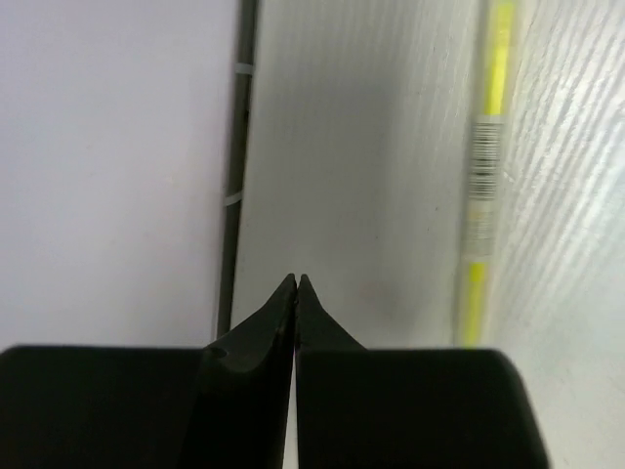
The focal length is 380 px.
Q: Tell me the distance from the viewpoint to point (575, 291). Give it in inches. A rough figure will do. Write numbers in words.
A: five inches
Q: What is the direct line distance between point (338, 292) and point (575, 291)? Give it in inches. A rough figure will do. Write numbers in words.
A: three inches
Q: Need the farther of point (254, 84) and point (144, 305) from the camera.
A: point (144, 305)
Q: What depth does the camera see point (305, 254) at? Give it in inches. A rough figure will do. Write numbers in words.
A: six inches
Q: the camera and point (104, 212) more than 14 inches apart? Answer yes or no.
A: no
Q: Distance, point (144, 305) to point (254, 84)? Give it in inches. A rough figure will do. Write numbers in words.
A: five inches
